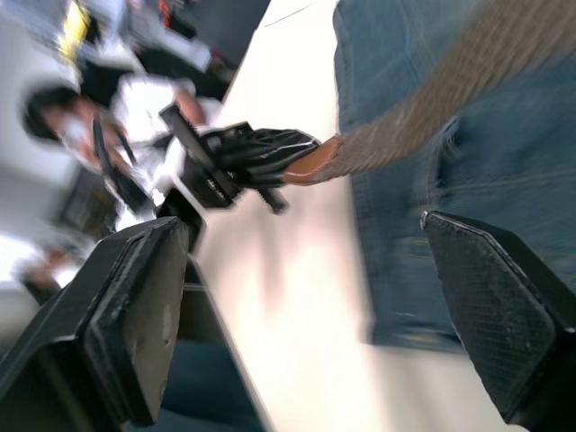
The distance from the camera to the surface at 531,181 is 137 millimeters.
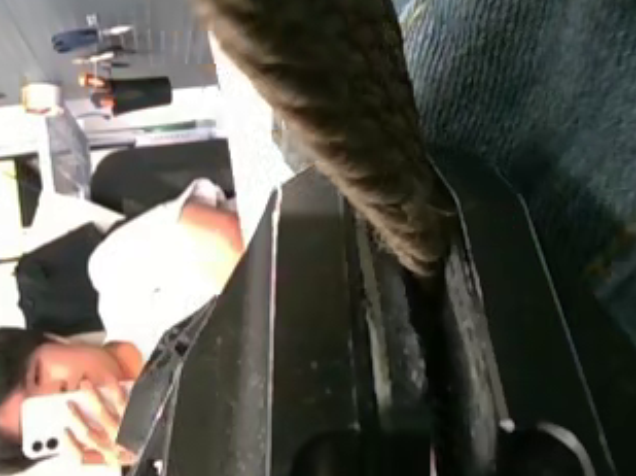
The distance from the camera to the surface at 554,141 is 93 millimeters.
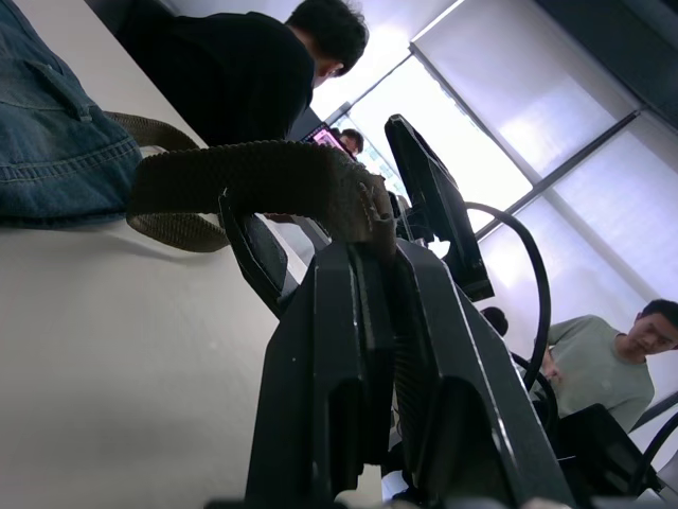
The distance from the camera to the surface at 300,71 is 942 millimeters.
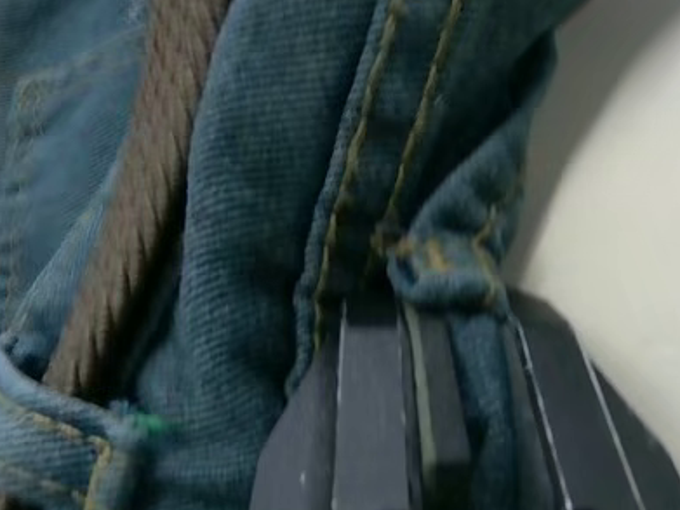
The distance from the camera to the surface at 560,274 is 98 millimeters.
